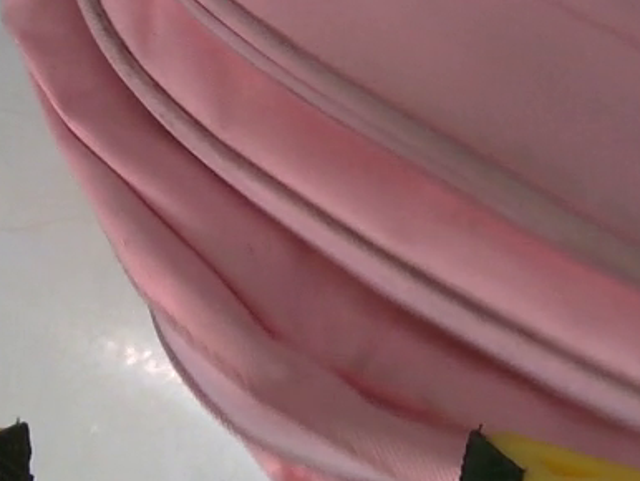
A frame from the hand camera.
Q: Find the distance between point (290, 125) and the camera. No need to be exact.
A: 14 cm
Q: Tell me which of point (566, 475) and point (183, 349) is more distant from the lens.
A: Point (183, 349)
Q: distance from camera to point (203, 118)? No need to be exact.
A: 14 cm
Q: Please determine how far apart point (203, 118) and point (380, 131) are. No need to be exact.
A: 4 cm
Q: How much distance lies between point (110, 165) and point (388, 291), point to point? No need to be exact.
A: 7 cm
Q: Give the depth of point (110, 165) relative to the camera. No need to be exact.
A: 14 cm
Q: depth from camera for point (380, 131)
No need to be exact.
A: 13 cm
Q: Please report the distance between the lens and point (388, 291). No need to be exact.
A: 14 cm
